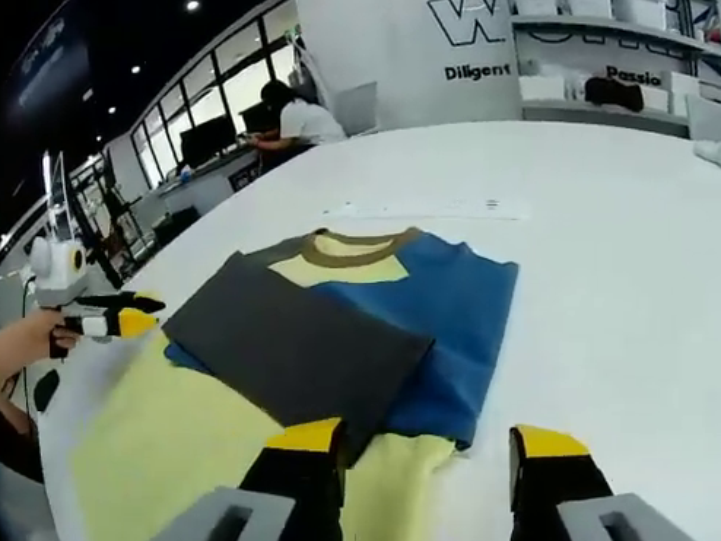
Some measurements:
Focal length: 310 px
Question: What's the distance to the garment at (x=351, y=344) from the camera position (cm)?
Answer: That's 19.9 cm.

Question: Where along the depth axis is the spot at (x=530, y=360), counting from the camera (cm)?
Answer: I'd estimate 15.1 cm.

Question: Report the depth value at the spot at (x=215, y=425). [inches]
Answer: About 7.0 in from the camera.

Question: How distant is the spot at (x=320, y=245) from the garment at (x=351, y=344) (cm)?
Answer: Looks like 16.4 cm.

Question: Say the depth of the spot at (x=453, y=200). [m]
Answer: Roughly 0.356 m.

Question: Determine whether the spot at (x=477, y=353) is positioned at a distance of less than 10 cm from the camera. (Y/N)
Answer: N

